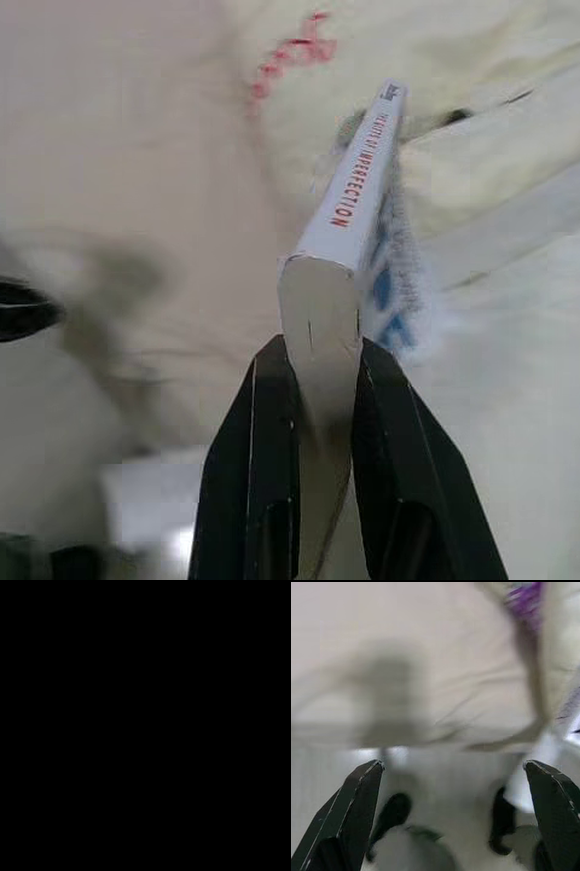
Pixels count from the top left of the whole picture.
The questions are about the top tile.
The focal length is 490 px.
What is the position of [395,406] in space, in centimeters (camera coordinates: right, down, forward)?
(1.7, 1.9, 7.9)

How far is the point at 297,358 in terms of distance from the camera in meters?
0.087

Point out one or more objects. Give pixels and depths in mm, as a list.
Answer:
- book (346, 219): 98 mm

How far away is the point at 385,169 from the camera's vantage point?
0.134 meters

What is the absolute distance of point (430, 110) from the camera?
1.151 feet

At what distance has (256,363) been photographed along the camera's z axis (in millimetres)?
88

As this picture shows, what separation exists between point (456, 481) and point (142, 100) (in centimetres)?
49.3

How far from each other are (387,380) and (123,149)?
1.414ft

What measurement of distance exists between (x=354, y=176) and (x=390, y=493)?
81mm

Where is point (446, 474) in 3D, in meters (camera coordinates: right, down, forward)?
(0.023, 0.027, 0.071)

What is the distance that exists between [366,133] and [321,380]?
0.304ft

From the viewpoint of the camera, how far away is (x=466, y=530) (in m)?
0.065

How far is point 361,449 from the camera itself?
0.084 m

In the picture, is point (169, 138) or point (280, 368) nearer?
point (280, 368)

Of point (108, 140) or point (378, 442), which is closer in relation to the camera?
point (378, 442)

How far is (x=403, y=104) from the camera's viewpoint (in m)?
0.181

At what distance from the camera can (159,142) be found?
45.5 centimetres
